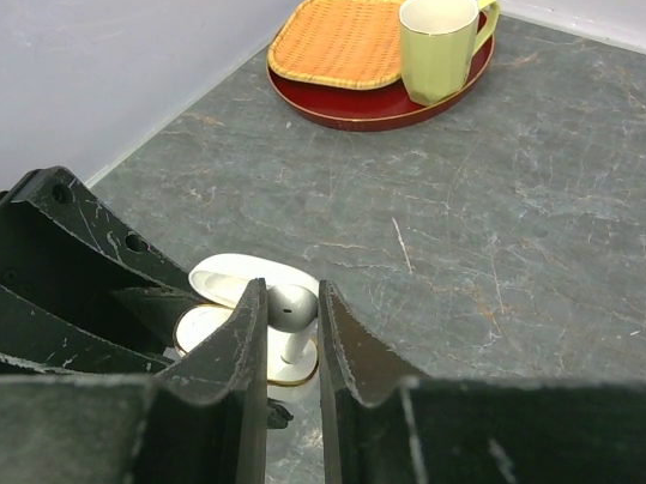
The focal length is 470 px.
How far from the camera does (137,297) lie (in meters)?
0.190

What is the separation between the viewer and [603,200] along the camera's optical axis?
0.472 meters

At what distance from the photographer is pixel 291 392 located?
0.543ft

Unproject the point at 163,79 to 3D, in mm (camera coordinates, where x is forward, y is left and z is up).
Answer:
(683, 239, 243)

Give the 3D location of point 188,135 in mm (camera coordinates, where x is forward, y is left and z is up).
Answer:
(621, 181, 143)

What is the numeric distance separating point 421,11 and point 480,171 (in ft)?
0.605

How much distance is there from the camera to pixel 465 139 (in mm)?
543

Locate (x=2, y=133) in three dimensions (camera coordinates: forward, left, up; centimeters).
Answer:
(55.0, 39.4, 13.3)

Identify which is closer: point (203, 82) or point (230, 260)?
point (230, 260)

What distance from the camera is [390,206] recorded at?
1.663ft

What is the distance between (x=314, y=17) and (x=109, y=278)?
0.609 metres

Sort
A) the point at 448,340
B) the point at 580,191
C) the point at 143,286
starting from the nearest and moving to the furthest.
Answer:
the point at 143,286 < the point at 448,340 < the point at 580,191

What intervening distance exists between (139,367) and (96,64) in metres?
0.566

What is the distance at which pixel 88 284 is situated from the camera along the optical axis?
0.191m

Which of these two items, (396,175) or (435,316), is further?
(396,175)

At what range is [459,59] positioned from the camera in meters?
0.505

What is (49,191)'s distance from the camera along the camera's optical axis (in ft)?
0.546

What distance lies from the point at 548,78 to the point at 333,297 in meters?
0.566

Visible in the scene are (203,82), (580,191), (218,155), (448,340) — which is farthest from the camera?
(203,82)

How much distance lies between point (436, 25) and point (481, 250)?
0.243m

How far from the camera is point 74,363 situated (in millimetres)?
153

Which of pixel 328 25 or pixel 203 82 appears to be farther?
pixel 203 82

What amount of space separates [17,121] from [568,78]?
679 millimetres
